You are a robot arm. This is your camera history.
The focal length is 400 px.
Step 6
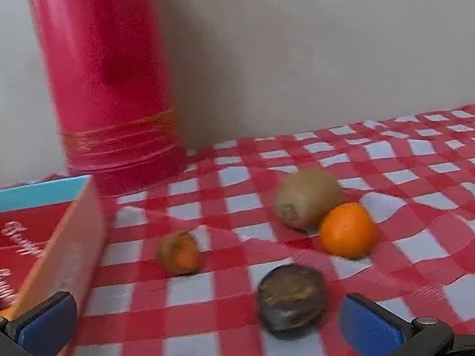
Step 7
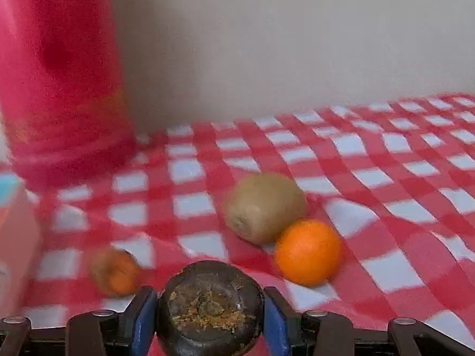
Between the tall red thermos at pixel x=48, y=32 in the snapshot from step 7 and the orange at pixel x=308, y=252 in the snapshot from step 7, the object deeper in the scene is the tall red thermos.
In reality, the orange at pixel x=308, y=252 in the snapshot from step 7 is 40 millimetres wide.
